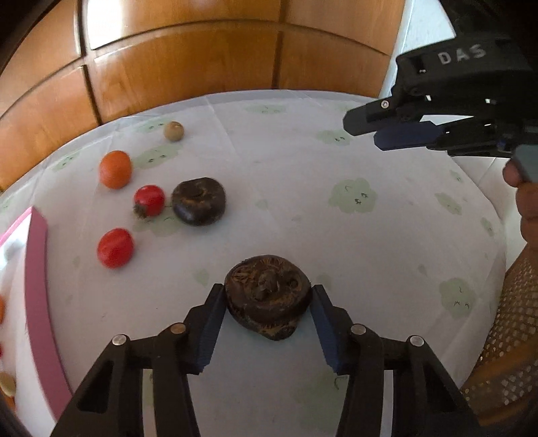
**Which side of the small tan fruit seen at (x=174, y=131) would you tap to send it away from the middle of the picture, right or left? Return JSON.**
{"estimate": "right"}

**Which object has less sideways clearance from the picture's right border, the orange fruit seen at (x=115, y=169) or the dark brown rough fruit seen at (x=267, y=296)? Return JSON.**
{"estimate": "the dark brown rough fruit"}

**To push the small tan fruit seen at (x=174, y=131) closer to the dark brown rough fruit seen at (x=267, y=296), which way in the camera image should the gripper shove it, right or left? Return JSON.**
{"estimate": "right"}

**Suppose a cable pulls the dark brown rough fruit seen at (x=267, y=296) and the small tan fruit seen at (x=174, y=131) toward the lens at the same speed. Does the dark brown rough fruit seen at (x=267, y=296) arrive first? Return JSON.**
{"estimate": "yes"}

